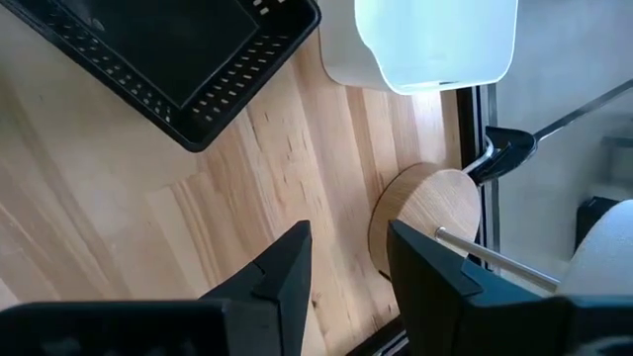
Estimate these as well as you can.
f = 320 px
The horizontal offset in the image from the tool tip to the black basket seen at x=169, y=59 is 4.3 inches left.
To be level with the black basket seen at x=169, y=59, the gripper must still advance 5.0 inches.
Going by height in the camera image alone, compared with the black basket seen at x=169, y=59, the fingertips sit lower.
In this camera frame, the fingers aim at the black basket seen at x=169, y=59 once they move up.
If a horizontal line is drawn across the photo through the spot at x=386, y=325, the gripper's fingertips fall above it.
